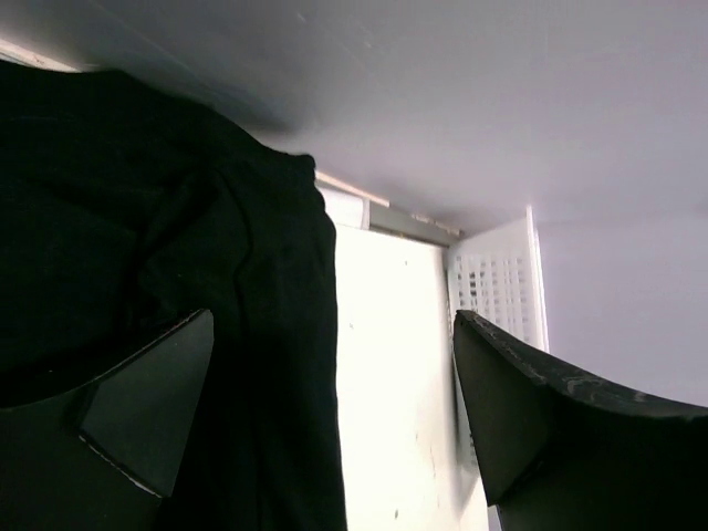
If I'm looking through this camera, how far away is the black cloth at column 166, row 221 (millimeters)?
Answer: About 146 millimeters.
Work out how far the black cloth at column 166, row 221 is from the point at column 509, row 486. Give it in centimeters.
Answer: Around 12.7 centimeters, point to point.
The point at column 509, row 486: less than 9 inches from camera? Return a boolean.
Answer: true
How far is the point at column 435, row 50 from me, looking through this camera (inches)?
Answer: About 5.9 inches.
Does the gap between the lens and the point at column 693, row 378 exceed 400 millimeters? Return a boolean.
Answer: true
